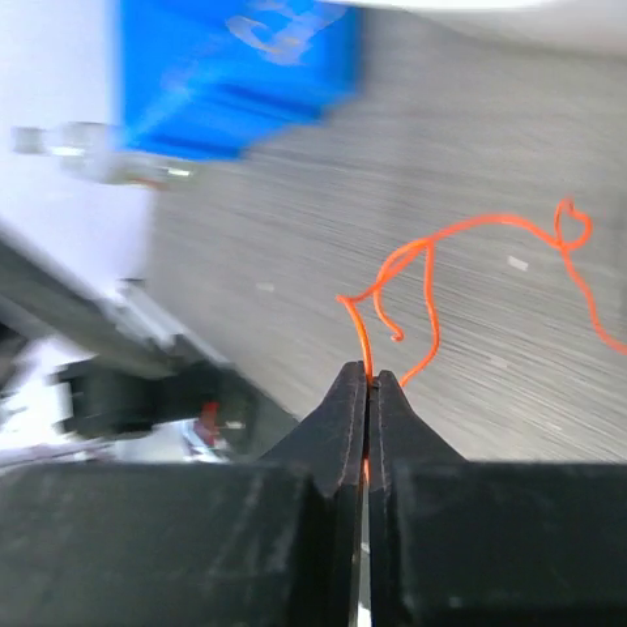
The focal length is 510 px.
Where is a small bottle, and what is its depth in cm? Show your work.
Pixel: (84, 149)
Edge pixels: (98, 182), (108, 126)
Apparent span = √((108 − 98)² + (182 − 126)²) = 57 px
Real span ≈ 6.2 cm
Distance from the camera = focal length × real span ÷ apparent span = 510 × 6.2 ÷ 57 = 55.5 cm
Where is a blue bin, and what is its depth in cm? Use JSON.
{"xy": [217, 72], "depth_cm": 33.8}
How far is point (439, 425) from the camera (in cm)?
34.8
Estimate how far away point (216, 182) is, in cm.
56.0
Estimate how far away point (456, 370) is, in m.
0.337
